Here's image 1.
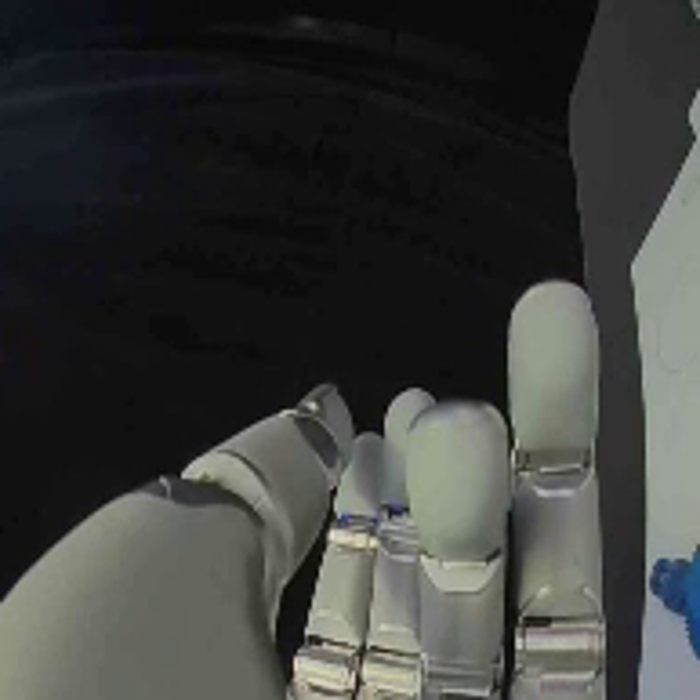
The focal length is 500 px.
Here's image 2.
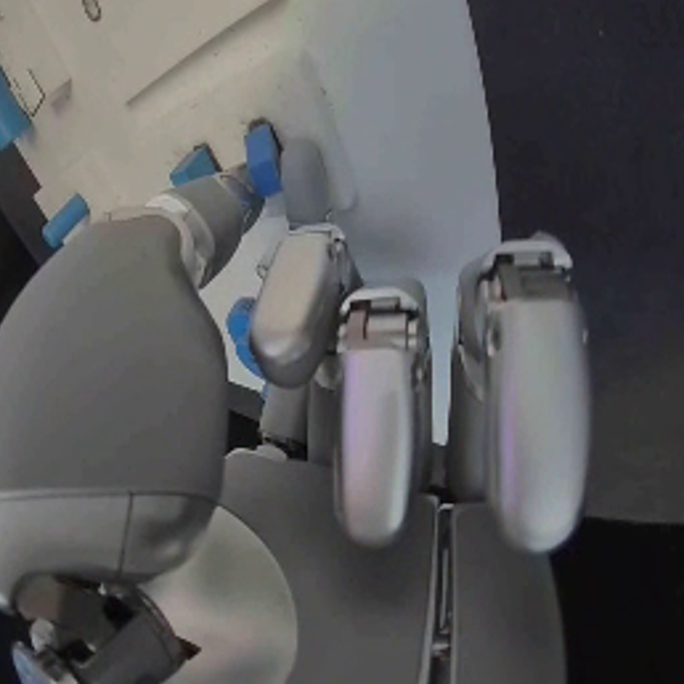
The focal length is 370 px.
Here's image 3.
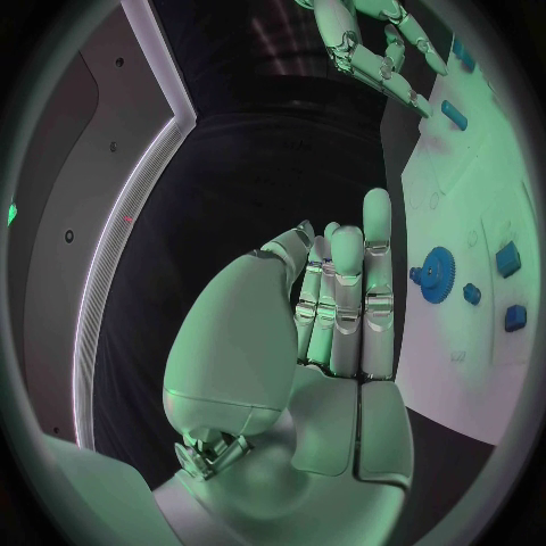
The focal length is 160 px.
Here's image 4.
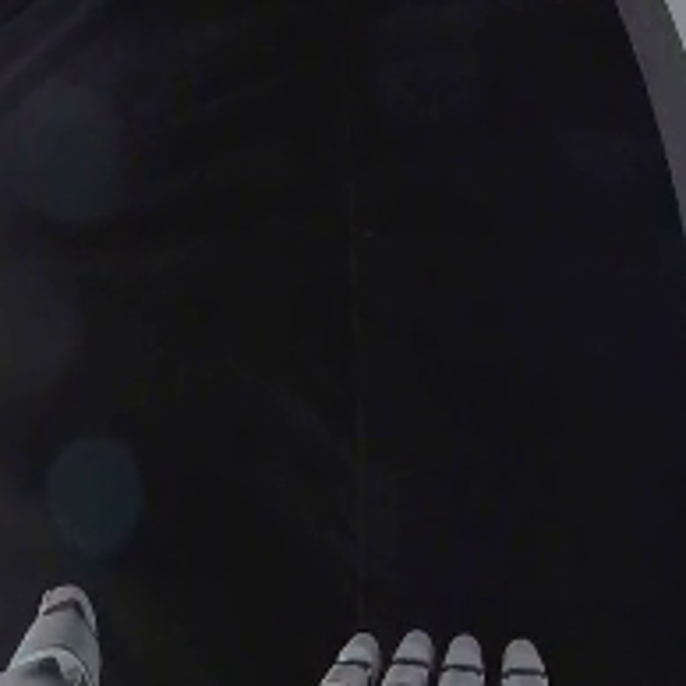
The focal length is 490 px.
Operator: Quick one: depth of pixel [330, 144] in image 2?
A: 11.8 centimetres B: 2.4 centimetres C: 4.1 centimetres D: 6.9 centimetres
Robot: A
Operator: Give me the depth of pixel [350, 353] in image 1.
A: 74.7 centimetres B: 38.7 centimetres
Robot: A
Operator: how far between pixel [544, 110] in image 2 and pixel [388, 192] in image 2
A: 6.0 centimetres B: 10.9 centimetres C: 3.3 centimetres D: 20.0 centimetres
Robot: A
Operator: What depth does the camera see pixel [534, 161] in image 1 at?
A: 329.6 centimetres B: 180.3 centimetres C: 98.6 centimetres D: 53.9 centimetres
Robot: C
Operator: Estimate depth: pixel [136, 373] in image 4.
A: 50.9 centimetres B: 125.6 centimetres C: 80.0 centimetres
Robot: C
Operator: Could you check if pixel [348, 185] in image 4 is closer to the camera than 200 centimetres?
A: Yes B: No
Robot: A
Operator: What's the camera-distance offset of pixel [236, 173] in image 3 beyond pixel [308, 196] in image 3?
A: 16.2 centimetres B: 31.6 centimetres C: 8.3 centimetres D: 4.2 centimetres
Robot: A
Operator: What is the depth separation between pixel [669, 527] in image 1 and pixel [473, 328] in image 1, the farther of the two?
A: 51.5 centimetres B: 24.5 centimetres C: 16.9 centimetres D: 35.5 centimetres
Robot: A
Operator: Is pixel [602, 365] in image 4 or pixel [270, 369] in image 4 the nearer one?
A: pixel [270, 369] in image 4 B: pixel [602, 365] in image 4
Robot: B
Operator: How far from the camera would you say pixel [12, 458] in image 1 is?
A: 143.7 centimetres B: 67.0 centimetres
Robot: B
